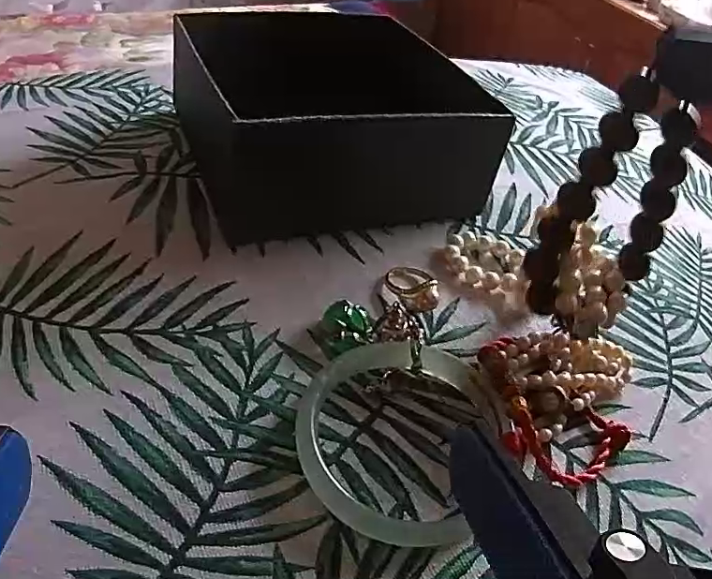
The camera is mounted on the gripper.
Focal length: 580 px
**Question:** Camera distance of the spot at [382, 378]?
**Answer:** roughly 19.4 cm

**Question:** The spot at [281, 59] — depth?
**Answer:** roughly 30.1 cm

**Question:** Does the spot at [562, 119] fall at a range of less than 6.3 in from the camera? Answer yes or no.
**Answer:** no

